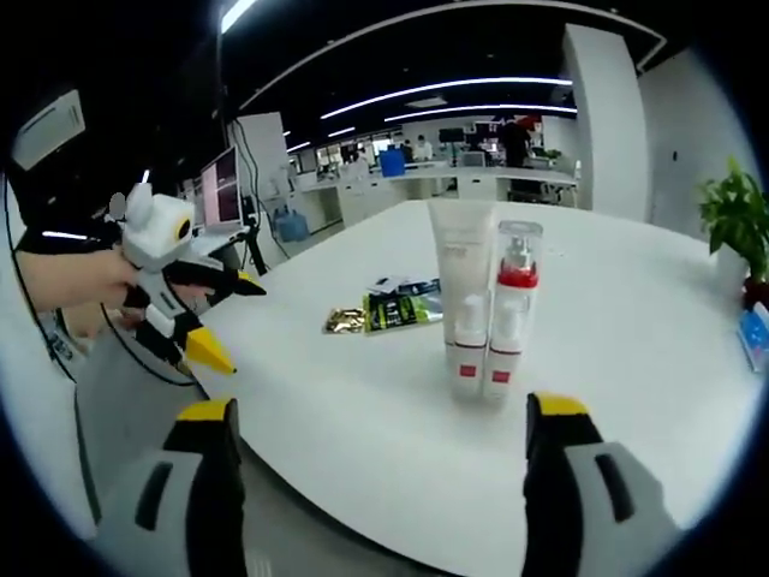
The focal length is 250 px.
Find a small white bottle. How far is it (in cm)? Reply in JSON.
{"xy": [471, 327], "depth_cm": 18.7}
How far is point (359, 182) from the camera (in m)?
2.811
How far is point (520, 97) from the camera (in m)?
3.383
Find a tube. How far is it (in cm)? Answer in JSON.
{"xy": [463, 222], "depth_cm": 20.1}
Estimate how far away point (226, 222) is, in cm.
64.1
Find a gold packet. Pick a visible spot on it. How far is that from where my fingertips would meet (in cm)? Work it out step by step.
Where the fingertips would meet: pixel (403, 390), depth ~ 12.8 cm
Gold packet: pixel (343, 319), depth ~ 40.0 cm
Ahead = object depth - fingertip depth = 40.0 - 12.8 = 27.2 cm
Right of the fingertips ~ -7.5 cm
Down from the fingertips ~ -0.4 cm
Distance = sqrt(ahead**2 + right**2 + down**2) = sqrt(27.2**2 + (-7.5)**2 + (-0.4)**2) = 28.2 cm
